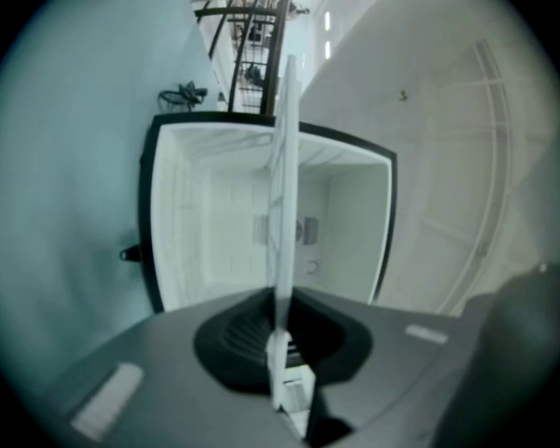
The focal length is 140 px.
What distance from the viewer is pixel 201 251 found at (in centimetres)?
34.1

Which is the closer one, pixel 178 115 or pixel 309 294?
pixel 309 294

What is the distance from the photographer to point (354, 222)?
324 mm

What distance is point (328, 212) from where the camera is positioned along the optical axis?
424 millimetres

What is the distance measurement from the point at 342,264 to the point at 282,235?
33.2 cm

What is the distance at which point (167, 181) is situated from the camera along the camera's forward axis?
0.570 feet

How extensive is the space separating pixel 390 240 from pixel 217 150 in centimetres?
39.1

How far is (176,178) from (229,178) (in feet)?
0.54

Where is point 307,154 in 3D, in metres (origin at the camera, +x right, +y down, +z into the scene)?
(0.051, -0.132, 0.244)

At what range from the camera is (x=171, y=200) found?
195 millimetres

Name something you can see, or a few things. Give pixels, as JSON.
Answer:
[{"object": "shelf", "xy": [283, 195]}]

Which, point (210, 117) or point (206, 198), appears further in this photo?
point (206, 198)

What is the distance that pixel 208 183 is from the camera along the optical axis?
13.44 inches

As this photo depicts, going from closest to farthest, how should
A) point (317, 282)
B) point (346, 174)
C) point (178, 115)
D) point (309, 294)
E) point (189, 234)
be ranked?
point (309, 294), point (178, 115), point (189, 234), point (346, 174), point (317, 282)

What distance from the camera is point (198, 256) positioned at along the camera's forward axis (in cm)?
31.3

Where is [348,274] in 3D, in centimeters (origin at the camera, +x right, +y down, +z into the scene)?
(17.7, 13.1, 33.3)

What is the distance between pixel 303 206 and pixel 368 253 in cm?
21.8

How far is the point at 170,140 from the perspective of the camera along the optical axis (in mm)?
154
